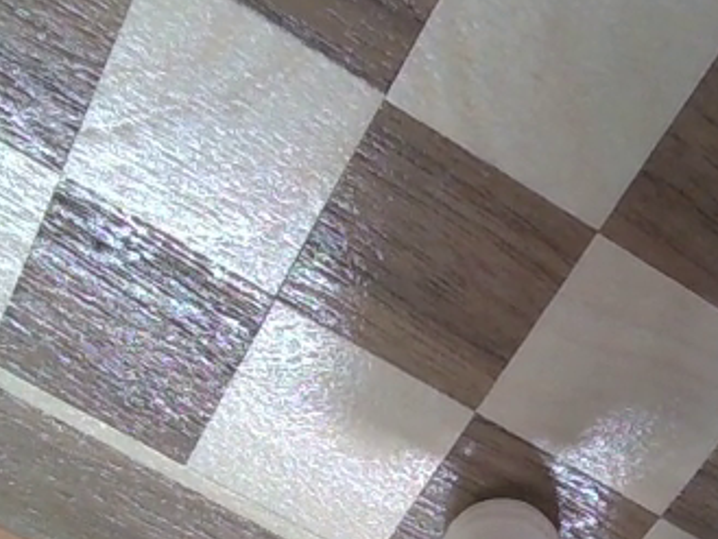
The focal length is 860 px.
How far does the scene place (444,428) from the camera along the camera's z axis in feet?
0.380

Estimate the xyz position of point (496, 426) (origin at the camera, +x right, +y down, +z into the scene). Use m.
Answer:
(0.019, 0.021, 0.114)

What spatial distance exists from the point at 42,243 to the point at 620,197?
0.245 feet

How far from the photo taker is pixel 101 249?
4.63 inches

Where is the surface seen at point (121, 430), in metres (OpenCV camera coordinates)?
(-0.033, 0.023, 0.125)

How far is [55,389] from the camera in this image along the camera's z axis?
12.5cm

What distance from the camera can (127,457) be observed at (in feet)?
0.415

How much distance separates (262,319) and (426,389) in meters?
0.024

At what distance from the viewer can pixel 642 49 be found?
0.097 m

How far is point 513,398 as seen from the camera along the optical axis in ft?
0.370

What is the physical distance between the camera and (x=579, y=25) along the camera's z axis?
3.85 inches

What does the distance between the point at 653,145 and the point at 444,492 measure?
5.5 centimetres

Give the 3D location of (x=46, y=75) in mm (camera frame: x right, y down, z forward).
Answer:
(-37, -23, 112)

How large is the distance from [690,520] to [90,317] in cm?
8.7

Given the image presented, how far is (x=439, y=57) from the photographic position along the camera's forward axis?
0.102 metres

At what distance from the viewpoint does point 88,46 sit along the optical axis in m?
0.110
